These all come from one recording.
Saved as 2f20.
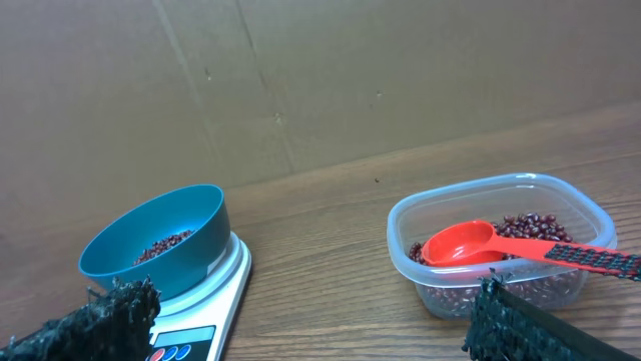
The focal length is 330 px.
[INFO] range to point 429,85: 0.55 m
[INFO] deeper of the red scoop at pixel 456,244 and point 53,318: point 53,318
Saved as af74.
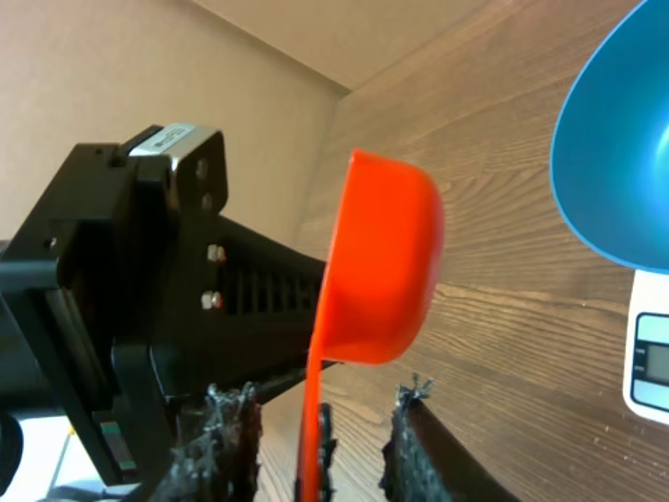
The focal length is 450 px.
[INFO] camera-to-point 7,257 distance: 0.09 m
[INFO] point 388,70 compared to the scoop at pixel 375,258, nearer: the scoop at pixel 375,258
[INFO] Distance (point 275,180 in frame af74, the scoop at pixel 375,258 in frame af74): 0.82 m
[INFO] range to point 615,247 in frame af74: 0.23 m
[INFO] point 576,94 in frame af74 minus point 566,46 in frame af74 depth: -0.16 m
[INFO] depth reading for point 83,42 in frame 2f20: 0.59 m
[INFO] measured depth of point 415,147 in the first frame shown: 0.60 m
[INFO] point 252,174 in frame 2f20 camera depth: 0.67 m
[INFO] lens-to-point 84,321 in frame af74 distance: 0.11 m
